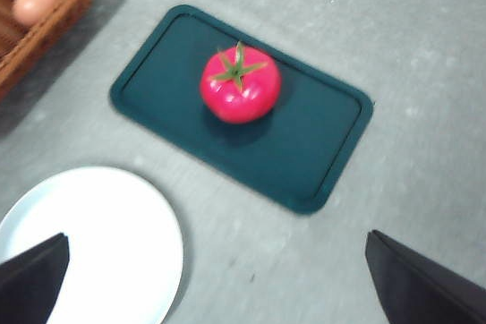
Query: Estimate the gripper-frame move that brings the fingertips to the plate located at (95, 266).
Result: Using the gripper's own axes, the move from the fingertips to the plate is 12.0 centimetres to the left, 18.0 centimetres down and 22.4 centimetres forward.
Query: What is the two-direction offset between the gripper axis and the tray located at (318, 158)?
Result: To center the tray located at (318, 158) on the tool axis, the gripper moves 10.7 centimetres to the right and 9.5 centimetres down.
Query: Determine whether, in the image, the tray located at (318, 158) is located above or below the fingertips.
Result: The tray located at (318, 158) appears above the fingertips in the image.
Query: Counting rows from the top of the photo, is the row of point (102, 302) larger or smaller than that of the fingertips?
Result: The row number is larger for point (102, 302).
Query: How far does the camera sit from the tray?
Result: The camera sees the tray at a depth of 42.9 centimetres.
